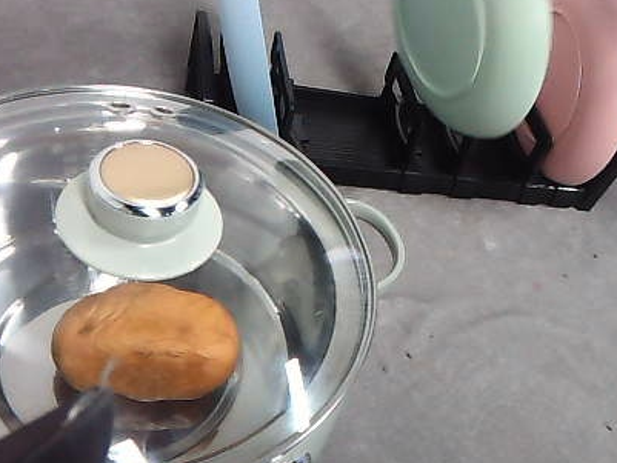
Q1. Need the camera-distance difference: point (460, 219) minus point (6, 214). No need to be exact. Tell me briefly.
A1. In this image, point (460, 219) is behind point (6, 214) by roughly 24 centimetres.

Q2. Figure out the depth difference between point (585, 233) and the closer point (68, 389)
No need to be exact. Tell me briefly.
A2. Seen from the camera, point (585, 233) lies further off than point (68, 389) by about 27 centimetres.

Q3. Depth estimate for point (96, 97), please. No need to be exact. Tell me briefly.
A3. The estimated depth of point (96, 97) from the camera is 41 centimetres.

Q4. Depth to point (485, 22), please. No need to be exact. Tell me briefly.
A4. The distance between the lens and point (485, 22) is 47 centimetres.

